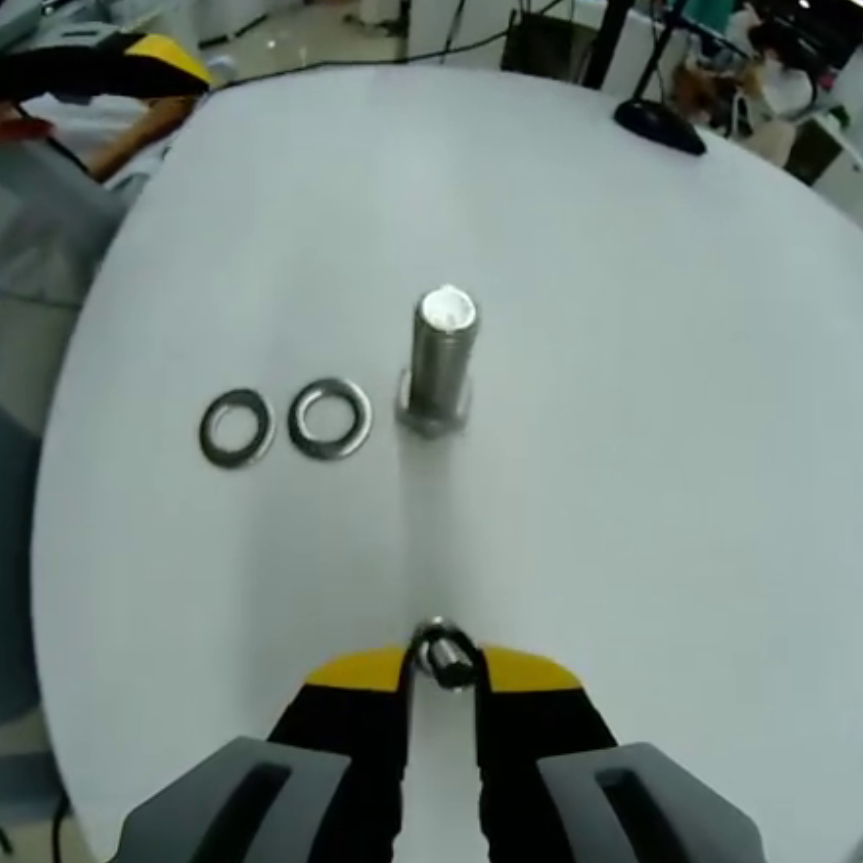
<question>how wide the large bolt is?
A: 0.032 m
B: 0.059 m
C: 0.018 m
D: 0.109 m</question>
<answer>C: 0.018 m</answer>
<question>What's the z-distance of the large bolt from the camera?
A: 0.082 m
B: 0.118 m</question>
<answer>B: 0.118 m</answer>
